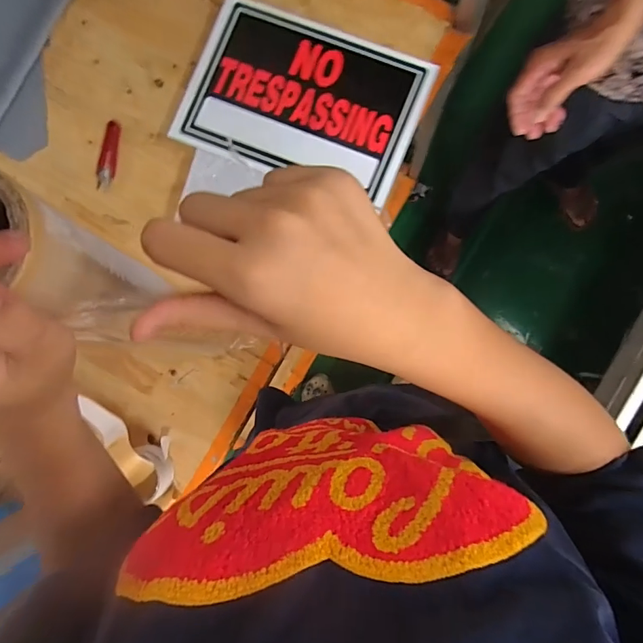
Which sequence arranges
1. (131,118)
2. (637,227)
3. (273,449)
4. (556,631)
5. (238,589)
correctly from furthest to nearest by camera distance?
1. (637,227)
2. (131,118)
3. (273,449)
4. (238,589)
5. (556,631)

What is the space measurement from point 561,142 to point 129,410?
0.912m

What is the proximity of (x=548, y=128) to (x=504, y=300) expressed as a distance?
1.043m

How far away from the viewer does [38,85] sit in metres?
0.791

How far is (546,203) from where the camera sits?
1408mm

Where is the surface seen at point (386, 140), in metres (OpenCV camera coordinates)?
(0.100, -0.277, 0.651)

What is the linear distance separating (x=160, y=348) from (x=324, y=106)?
1.508 feet

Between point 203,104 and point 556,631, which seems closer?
point 556,631

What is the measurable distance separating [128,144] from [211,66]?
0.627ft

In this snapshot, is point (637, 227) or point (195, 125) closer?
point (195, 125)

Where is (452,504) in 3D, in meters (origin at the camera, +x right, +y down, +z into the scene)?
(0.066, 0.093, 0.216)

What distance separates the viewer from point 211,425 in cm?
66.6

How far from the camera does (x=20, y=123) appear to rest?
2.548ft

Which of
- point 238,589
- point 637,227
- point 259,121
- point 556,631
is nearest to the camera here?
point 556,631

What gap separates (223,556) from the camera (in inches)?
8.01

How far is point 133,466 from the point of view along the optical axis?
653 millimetres

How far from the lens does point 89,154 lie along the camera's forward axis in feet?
2.372

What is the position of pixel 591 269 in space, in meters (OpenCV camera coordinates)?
(0.931, -0.179, 1.464)

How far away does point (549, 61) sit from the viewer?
0.484 meters

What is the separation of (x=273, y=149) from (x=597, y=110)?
22.87 inches

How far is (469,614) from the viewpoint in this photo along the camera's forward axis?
0.565 ft

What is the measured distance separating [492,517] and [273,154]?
1.931 feet

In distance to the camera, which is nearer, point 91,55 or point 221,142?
point 221,142
